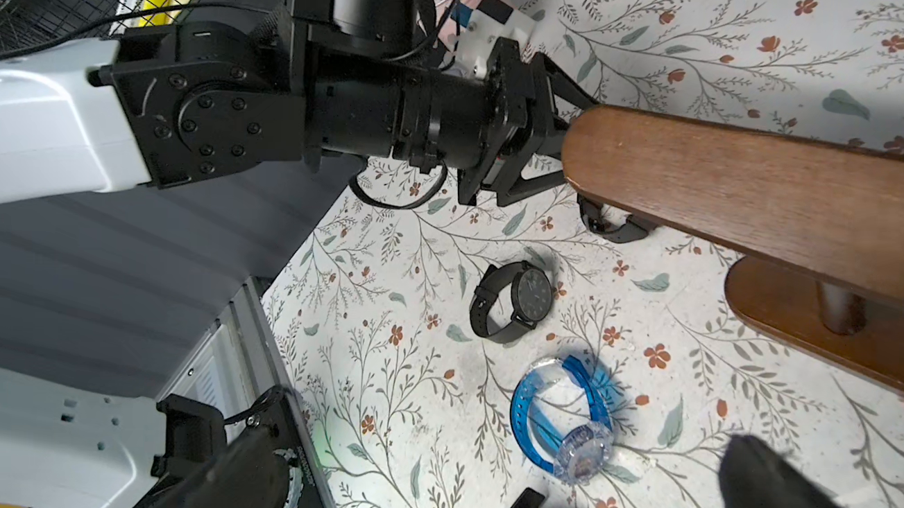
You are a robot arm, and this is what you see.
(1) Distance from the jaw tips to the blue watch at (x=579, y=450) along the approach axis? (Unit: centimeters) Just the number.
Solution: 13.1
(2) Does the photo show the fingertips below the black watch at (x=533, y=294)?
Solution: yes
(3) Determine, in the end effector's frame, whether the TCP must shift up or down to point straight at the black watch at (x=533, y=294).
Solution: down
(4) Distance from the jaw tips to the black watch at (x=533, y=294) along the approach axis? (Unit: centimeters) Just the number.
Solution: 23.9
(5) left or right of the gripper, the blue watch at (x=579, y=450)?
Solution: right
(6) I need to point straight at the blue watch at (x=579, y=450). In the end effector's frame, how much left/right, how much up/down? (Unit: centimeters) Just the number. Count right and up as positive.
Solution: 4.7, -17.4
